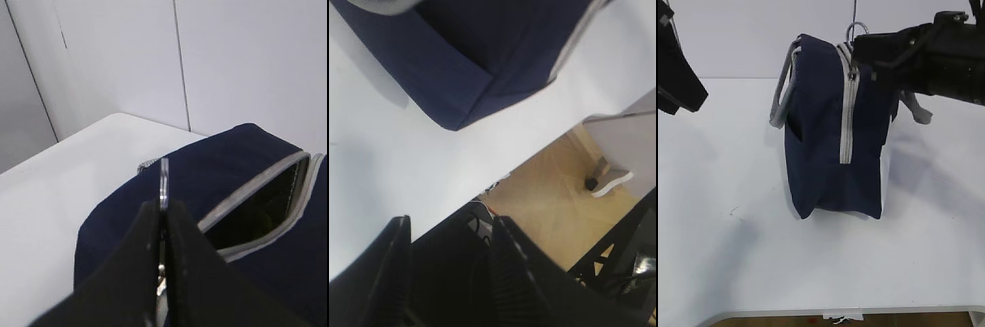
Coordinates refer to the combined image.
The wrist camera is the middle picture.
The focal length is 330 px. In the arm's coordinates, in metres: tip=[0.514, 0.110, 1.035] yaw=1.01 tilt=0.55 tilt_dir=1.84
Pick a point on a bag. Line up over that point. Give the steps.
Bag: at (487, 55)
Going straight down, the gripper lands at: (358, 188)
Offset right in the image ≈ 0.056 m
Offset up in the image ≈ 0.097 m
Image right, in the arm's axes = (cos(yaw), sin(yaw)) = (cos(1.01), sin(1.01)) = (0.532, 0.847)
Image up, in the arm's axes = (-sin(yaw), cos(yaw)) = (-0.847, 0.532)
Move = offset right × image right + offset up × image up = 0.056 × (0.532, 0.847) + 0.097 × (-0.847, 0.532) = (-0.052, 0.099) m
Goal = tip + move = (0.514, 0.110) + (-0.052, 0.099) = (0.462, 0.209) m
Distance to move = √((-0.052)² + 0.099²) = 0.112 m
Lined up to begin with (within 0.02 m)? 0.112 ≥ 0.02, so no
